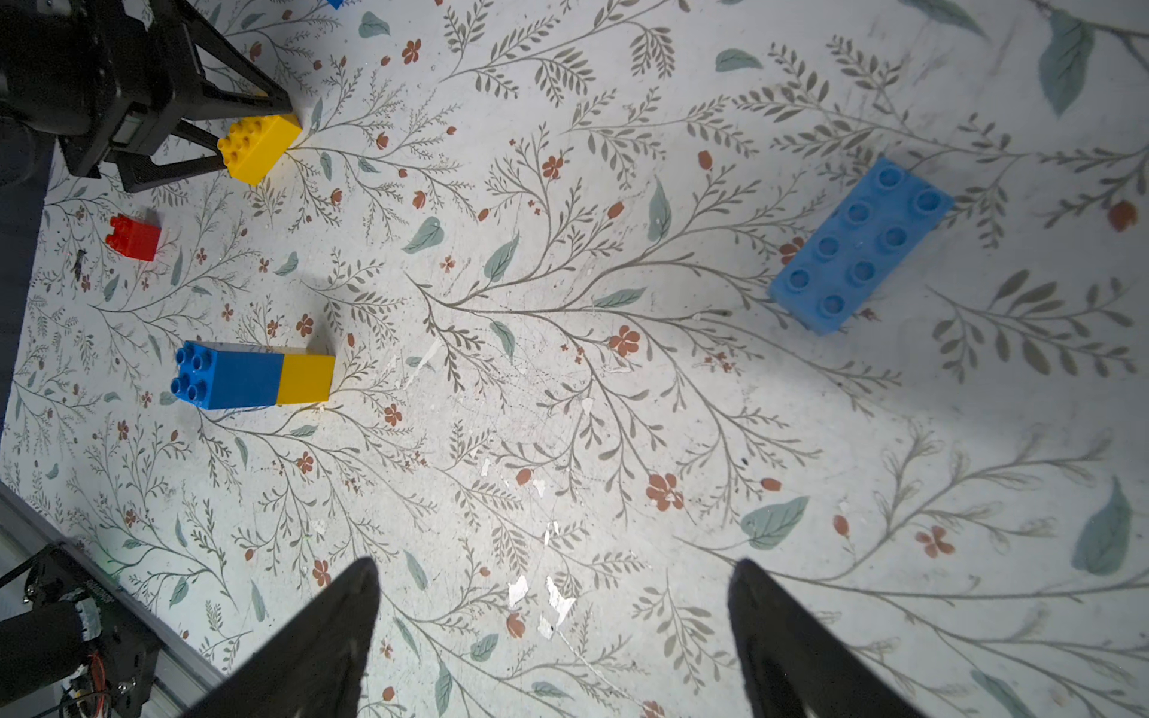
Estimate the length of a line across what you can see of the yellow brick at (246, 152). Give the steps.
Actual span ≈ 5.8 cm
Opposite edges: (230, 172), (277, 116)
Span in pixels = √((277 − 230)² + (172 − 116)²) = 73 px
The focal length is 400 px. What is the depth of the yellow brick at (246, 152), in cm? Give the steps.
Distance from the camera = focal length × actual span / span in pixels = 400 × 5.8 / 73 = 31.8 cm
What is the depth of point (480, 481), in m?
0.247
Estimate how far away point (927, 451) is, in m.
0.172
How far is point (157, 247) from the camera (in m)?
0.379
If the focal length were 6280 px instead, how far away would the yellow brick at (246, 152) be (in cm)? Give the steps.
Distance from the camera = focal length × actual span / span in pixels = 6280 × 5.8 / 73 = 499.0 cm
